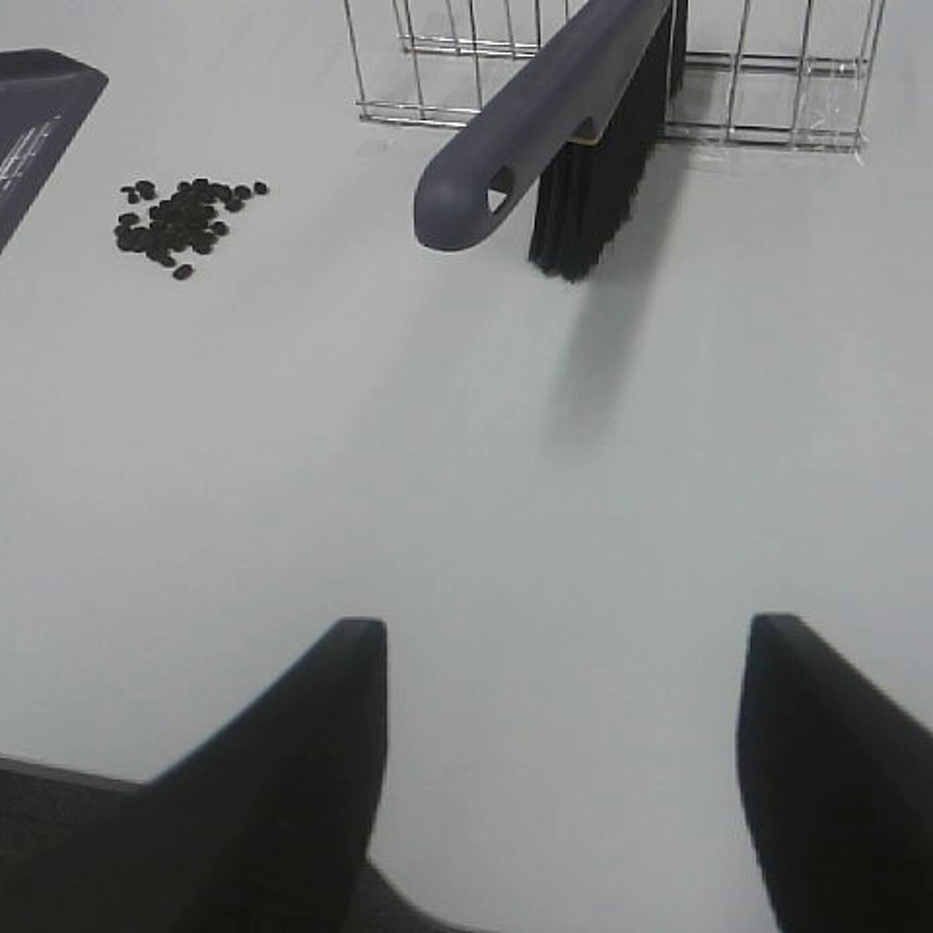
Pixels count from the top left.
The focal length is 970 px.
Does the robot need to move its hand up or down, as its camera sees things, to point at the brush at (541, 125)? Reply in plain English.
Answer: Up in the wrist-cam view.
